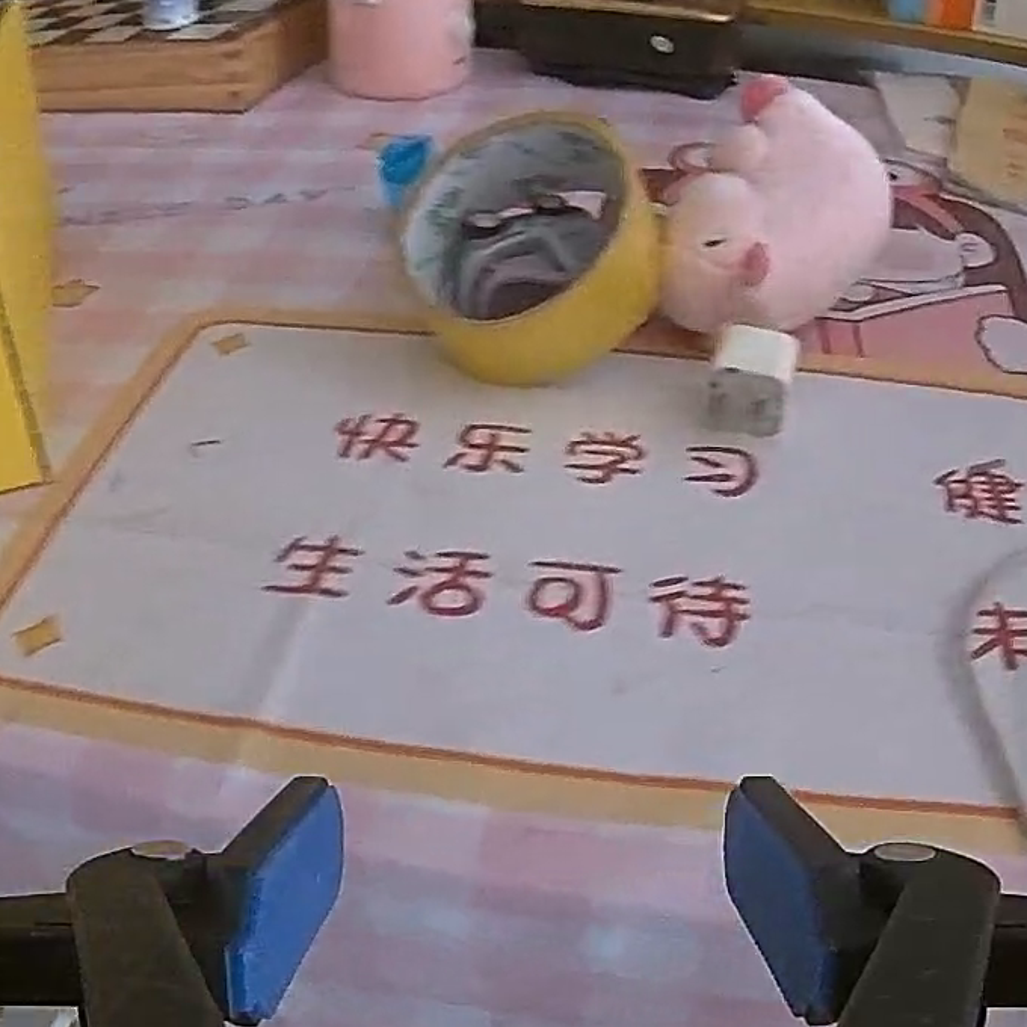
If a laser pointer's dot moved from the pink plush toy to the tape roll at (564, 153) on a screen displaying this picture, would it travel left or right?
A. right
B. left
B
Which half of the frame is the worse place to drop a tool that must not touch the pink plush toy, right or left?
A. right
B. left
A
